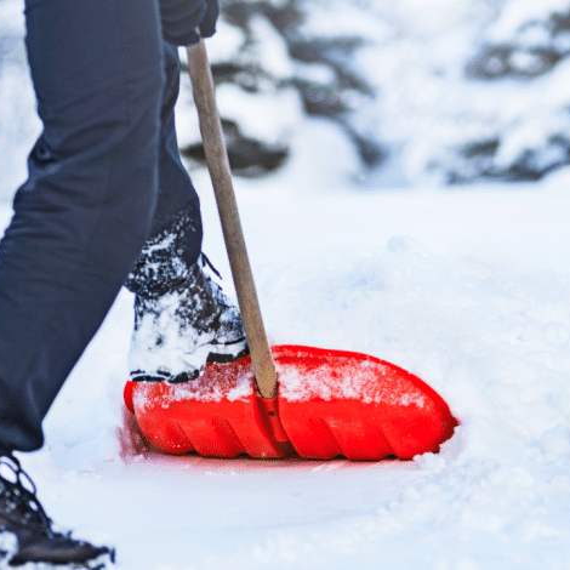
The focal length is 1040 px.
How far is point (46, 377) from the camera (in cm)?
119.4
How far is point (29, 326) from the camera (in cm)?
118.0
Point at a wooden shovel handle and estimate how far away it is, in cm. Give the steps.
Pixel: (231, 218)
Endpoints: (194, 44), (269, 395)
Size in the image = √((269 − 194)² + (395 − 44)²) = 359 px
Actual size ≈ 53.9 cm
Depth = focal length × actual size ÷ size in the image = 1040 × 53.9 ÷ 359 = 156.1 cm
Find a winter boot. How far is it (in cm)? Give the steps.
Pixel: (184, 331)
Endpoints: (130, 365), (229, 302)
Size in the image = √((229 − 130)² + (365 − 302)²) = 117 px
Actual size ≈ 18.3 cm
Depth = focal length × actual size ÷ size in the image = 1040 × 18.3 ÷ 117 = 162.7 cm
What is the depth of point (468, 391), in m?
1.64
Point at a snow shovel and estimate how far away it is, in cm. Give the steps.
Pixel: (288, 372)
Endpoints: (189, 49), (335, 456)
Size in the image = √((335 − 189)² + (456 − 49)²) = 432 px
Actual size ≈ 68.7 cm
Depth = focal length × actual size ÷ size in the image = 1040 × 68.7 ÷ 432 = 165.4 cm
